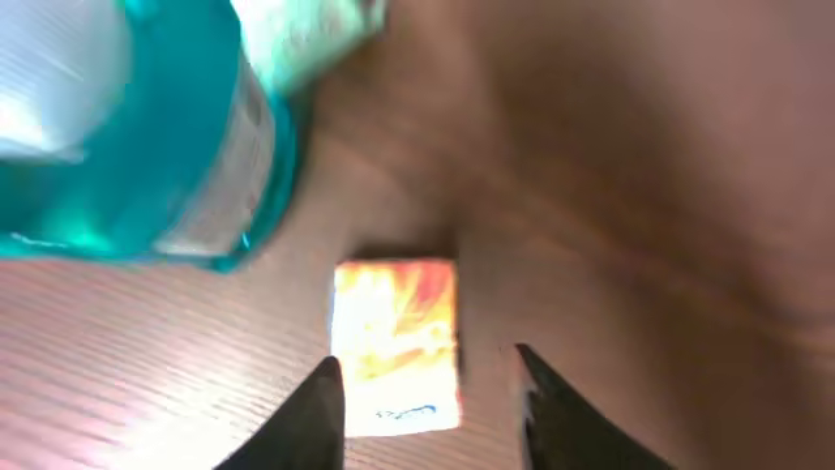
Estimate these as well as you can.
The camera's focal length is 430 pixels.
Question: How much is the width of the small orange-and-white packet, in centimetres?
Answer: about 5.4 cm

Question: how far away is the small orange-and-white packet from the camera in this shot
I need it in centimetres.
Answer: about 18.0 cm

